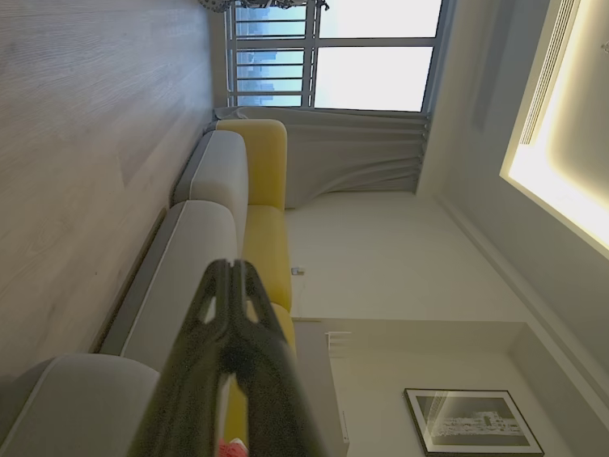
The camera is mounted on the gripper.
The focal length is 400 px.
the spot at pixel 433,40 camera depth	3.78 m.
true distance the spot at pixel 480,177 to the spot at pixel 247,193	2.22 m.
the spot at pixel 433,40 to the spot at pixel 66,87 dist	3.64 m.
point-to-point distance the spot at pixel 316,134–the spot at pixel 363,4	1.20 m.
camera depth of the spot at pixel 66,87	0.90 m.
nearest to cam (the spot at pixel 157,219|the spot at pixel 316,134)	The spot at pixel 157,219.
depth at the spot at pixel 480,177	3.70 m.
